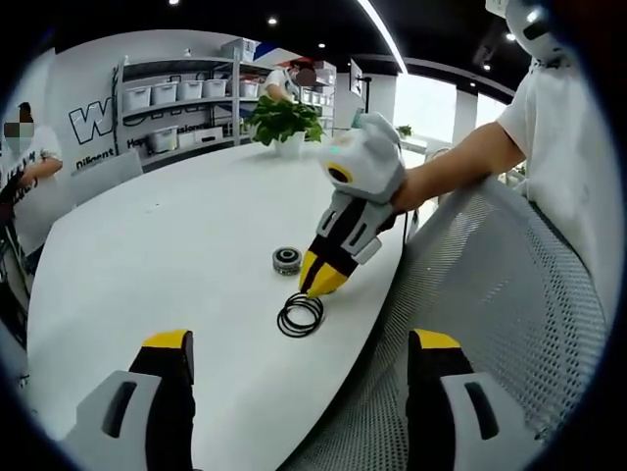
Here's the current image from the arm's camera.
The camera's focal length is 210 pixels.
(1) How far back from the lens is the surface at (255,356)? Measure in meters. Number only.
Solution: 0.18
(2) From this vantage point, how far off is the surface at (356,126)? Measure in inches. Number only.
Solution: 80
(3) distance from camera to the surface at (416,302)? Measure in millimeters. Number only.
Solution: 237
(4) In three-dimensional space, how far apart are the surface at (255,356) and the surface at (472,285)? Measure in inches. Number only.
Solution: 10
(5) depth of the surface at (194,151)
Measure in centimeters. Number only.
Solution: 231
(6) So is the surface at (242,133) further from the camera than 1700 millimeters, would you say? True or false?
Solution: True
